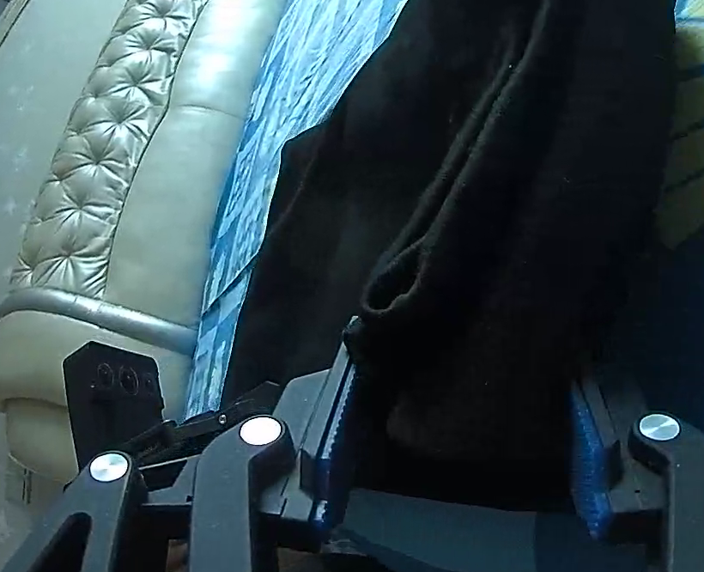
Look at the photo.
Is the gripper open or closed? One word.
Open

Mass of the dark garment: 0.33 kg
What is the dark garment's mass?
0.33 kg

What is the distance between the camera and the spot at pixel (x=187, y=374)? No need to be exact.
123 centimeters.

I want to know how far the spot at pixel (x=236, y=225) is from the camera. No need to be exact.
104 centimeters.

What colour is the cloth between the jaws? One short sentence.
The cloth is black.

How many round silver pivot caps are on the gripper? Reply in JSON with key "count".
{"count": 3}

